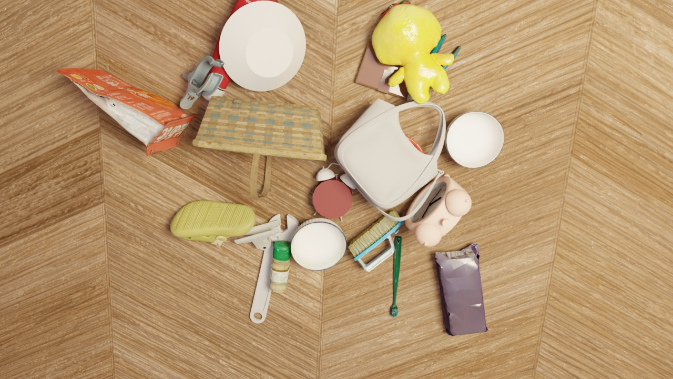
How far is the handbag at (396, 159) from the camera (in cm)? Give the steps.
Edge pixels: (389, 103), (389, 218)
Real size across the line of sight: about 22.5 cm
Size in the image = 218 - 103 = 115 px
Focal length: about 480 px
Distance = focal length * real size / size in the image = 480 * 22.5 / 115 = 93.9 cm
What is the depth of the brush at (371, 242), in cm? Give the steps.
Edge pixels: (354, 260), (402, 222)
Real size across the line of sight: about 13.2 cm
Size in the image = sqrt((402 - 354)^2 + (260 - 222)^2) = 61 px
Distance = focal length * real size / size in the image = 480 * 13.2 / 61 = 103.9 cm
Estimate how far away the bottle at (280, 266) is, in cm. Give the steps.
Edge pixels: (282, 240), (278, 292)
Real size across the line of sight: about 11.4 cm
Size in the image = sqrt((282 - 278)^2 + (292 - 240)^2) = 52 px
Distance = focal length * real size / size in the image = 480 * 11.4 / 52 = 105.2 cm
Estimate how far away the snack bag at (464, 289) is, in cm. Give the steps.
Edge pixels: (456, 250), (465, 334)
Real size across the line of sight: about 18.4 cm
Size in the image = sqrt((465 - 456)^2 + (334 - 250)^2) = 84 px
Distance = focal length * real size / size in the image = 480 * 18.4 / 84 = 105.1 cm
